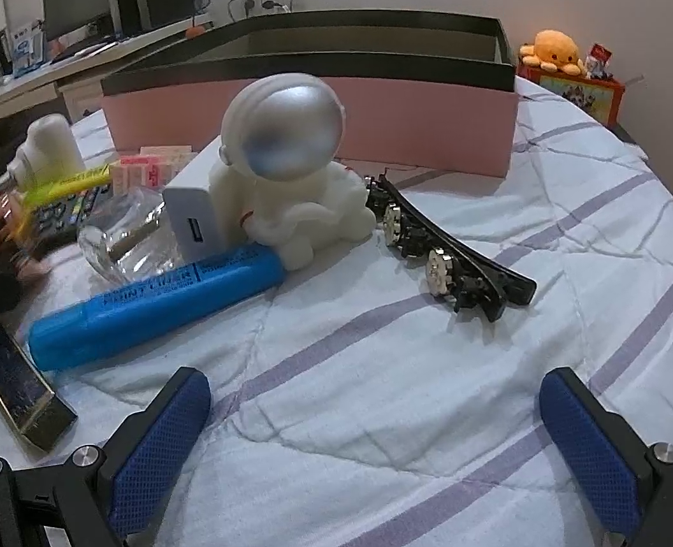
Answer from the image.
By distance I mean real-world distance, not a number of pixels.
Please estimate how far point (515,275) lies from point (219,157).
In the real scene, point (515,275) and point (219,157) are separated by 12.1 cm, point to point.
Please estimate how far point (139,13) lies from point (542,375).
In the real scene, point (139,13) and point (542,375) are separated by 135.8 cm, point to point.
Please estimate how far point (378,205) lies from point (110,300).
In the real scene, point (378,205) and point (110,300) are separated by 11.3 cm, point to point.
